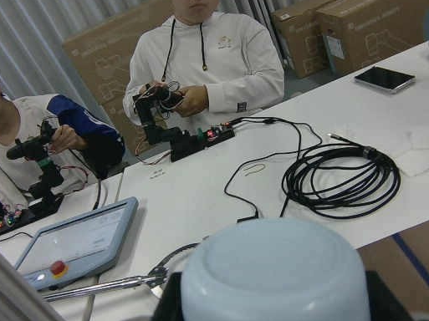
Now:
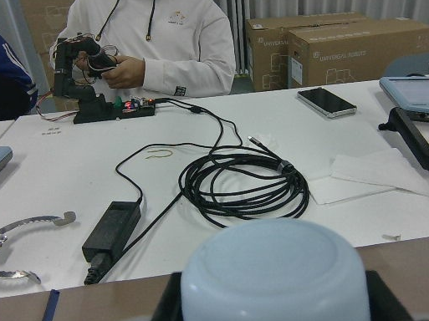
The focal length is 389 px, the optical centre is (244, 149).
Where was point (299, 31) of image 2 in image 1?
[327, 8]
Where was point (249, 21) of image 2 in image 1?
[275, 13]
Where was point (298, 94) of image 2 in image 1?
[355, 78]
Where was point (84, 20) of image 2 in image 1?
[146, 68]
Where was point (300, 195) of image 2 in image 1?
[391, 173]
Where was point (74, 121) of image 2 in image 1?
[172, 160]
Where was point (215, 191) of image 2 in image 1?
[316, 189]
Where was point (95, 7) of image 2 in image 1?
[152, 56]
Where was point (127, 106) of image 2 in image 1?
[210, 135]
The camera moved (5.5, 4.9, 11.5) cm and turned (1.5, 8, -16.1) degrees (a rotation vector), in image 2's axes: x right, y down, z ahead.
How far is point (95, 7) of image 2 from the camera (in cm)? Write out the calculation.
In image 1: (152, 56)
Lens distortion: small
Corrected for the turn = (152, 56) rotated by (-1.5, -8, 16.1) degrees = (123, 33)
Shift in x = 123 − 95 = 28 px
Pixels from centre = 123 − 244 = -121 px
Depth = (focal length × move right − pixels from centre × move ahead) ÷ shift = (389 × 5.5 − (-121) × 11.5) ÷ 28 = (2139.5 − (-1391.5)) ÷ 28 = 3531 ÷ 28 = 126.1 cm
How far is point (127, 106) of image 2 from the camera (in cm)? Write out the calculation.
In image 1: (210, 135)
Lens distortion: small
Corrected for the turn = (210, 135) rotated by (-1.5, -8, 16.1) degrees = (159, 128)
Shift in x = 159 − 127 = 32 px
Pixels from centre = 159 − 244 = -85 px
Depth = (focal length × move right − pixels from centre × move ahead) ÷ shift = (389 × 5.5 − (-85) × 11.5) ÷ 32 = (2139.5 − (-977.5)) ÷ 32 = 3117 ÷ 32 = 97.4 cm
